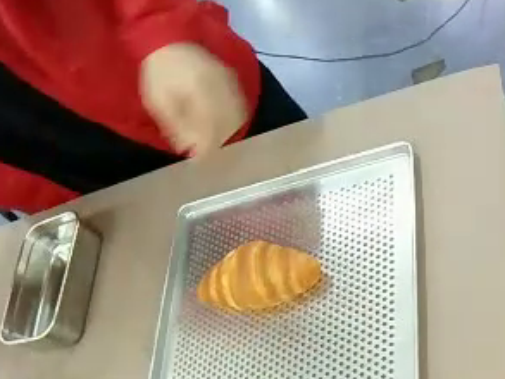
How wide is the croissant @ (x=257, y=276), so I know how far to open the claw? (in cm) 6.7
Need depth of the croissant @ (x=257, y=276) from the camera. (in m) 0.602
